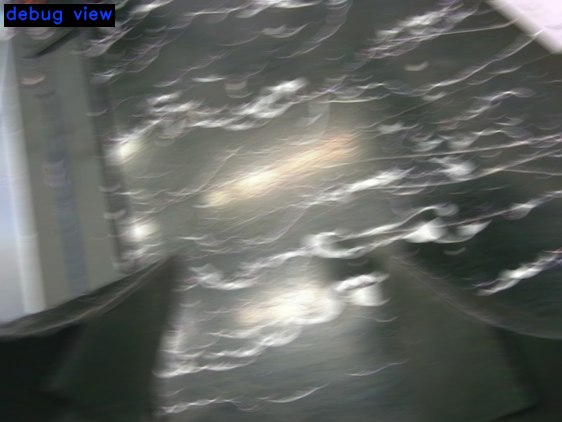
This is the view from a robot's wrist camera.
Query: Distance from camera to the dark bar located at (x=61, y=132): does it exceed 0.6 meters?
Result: nope
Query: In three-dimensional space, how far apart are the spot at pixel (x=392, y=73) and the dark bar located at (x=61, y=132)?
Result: 0.344 meters
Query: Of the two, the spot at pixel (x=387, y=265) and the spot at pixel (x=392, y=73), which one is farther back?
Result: the spot at pixel (x=392, y=73)
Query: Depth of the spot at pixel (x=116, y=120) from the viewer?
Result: 0.350 meters
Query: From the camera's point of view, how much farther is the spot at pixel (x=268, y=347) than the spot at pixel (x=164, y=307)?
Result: 0.143 meters
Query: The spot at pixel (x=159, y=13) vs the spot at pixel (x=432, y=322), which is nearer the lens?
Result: the spot at pixel (x=432, y=322)
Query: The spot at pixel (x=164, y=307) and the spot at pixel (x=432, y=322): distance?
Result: 0.091 meters
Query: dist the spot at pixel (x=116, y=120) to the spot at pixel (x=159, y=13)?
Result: 0.118 meters
